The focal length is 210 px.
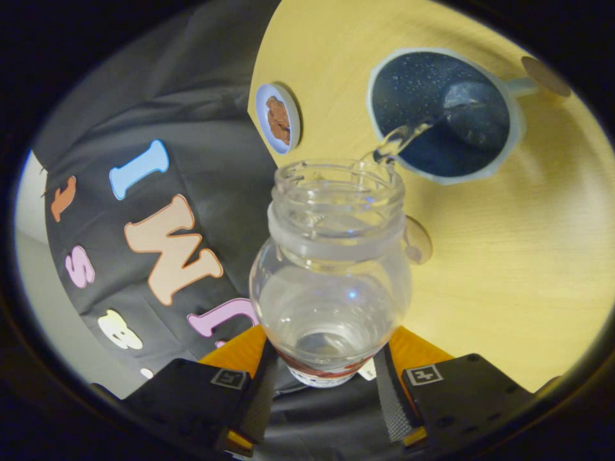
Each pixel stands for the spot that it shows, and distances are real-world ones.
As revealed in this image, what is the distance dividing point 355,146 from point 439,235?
0.18 metres

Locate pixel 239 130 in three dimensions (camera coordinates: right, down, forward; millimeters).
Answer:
(-253, -413, 655)

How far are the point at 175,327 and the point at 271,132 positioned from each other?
788mm

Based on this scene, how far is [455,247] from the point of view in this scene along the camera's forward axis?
0.670ft

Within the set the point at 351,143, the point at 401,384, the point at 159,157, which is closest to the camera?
the point at 401,384

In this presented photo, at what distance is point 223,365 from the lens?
77 mm

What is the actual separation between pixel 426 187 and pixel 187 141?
2.519 ft

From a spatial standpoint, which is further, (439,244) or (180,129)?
(180,129)

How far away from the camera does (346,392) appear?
1.996 feet

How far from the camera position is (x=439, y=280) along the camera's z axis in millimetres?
252

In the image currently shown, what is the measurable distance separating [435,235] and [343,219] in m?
0.22

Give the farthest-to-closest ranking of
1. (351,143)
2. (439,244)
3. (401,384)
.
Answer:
(351,143) → (439,244) → (401,384)

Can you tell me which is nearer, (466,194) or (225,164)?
(466,194)

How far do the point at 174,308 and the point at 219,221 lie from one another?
1.287 ft

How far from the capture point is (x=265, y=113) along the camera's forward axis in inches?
17.32

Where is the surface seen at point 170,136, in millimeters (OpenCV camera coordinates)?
(-522, -407, 582)

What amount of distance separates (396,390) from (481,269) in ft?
0.68

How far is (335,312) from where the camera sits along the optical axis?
7.3 centimetres

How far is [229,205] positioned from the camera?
653 millimetres

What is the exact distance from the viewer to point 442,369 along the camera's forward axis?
0.06m

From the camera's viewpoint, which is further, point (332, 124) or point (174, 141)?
point (174, 141)

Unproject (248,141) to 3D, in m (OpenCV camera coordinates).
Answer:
(-0.215, -0.364, 0.666)

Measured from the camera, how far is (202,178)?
627mm
